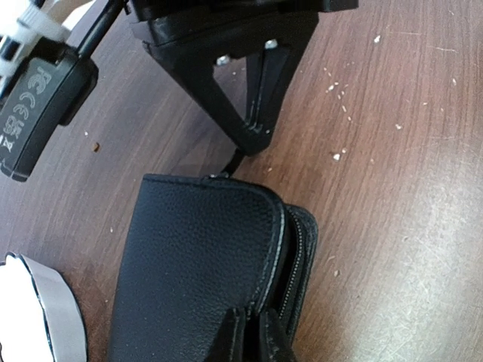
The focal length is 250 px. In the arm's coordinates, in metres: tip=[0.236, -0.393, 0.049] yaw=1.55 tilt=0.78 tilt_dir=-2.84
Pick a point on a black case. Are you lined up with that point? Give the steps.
Black case: pixel (219, 258)
Spot straight below the gripper: (250, 320)
Offset right in the image ≈ -0.014 m
Offset up in the image ≈ 0.025 m
Image right, in the arm's axes = (cos(yaw), sin(yaw)) = (cos(1.55), sin(1.55)) = (0.021, 1.000)
Image up, in the arm's axes = (-sin(yaw), cos(yaw)) = (-1.000, 0.021)
Move = offset right × image right + offset up × image up = -0.014 × (0.021, 1.000) + 0.025 × (-1.000, 0.021) = (-0.025, -0.013) m
Target = tip + move = (0.236, -0.393) + (-0.025, -0.013) = (0.211, -0.406) m
Length of the move = √((-0.025)² + (-0.013)²) = 0.028 m
Lined up (within 0.02 m)? 0.028 ≥ 0.02, so no
